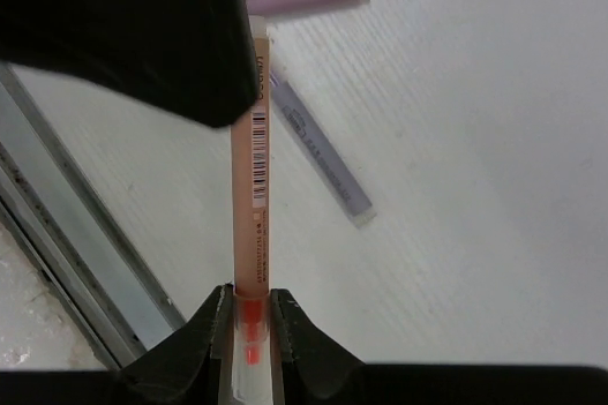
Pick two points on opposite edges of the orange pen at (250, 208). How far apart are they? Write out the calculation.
Real size ≈ 1.0 cm
Opposite edges: (233, 208), (268, 208)
Size in the image = 268 - 233 = 35 px
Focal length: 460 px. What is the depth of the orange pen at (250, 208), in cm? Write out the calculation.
Distance = focal length * real size / size in the image = 460 * 1.0 / 35 = 13.1 cm
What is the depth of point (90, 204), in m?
0.249
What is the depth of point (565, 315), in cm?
23.2
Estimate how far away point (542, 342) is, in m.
0.233
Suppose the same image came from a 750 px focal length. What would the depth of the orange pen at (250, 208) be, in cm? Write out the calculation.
Distance = focal length * real size / size in the image = 750 * 1.0 / 35 = 21.4 cm
